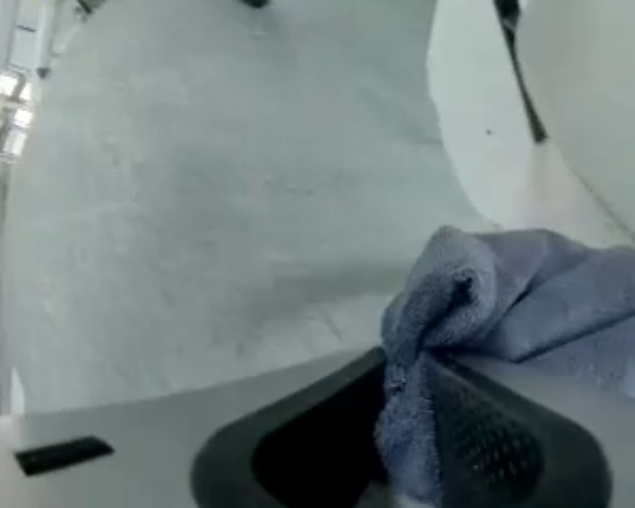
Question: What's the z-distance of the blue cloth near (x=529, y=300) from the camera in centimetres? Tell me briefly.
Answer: The depth is 10.4 centimeters.

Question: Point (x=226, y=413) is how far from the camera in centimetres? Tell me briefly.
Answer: It's roughly 8.0 centimeters from the lens.

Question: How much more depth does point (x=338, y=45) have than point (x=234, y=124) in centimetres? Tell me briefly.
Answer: Estimated 4.3 centimeters.

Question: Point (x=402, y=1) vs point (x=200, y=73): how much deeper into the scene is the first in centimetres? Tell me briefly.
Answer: 6.6 centimeters farther.

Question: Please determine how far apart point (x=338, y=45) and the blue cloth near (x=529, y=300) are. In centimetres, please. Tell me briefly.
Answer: Close to 20.9 centimeters.

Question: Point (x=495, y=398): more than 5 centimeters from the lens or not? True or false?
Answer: True

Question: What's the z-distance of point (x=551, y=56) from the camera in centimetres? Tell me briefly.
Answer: I'd estimate 24.7 centimeters.

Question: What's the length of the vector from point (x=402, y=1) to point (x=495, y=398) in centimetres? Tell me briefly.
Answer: 30.2 centimeters

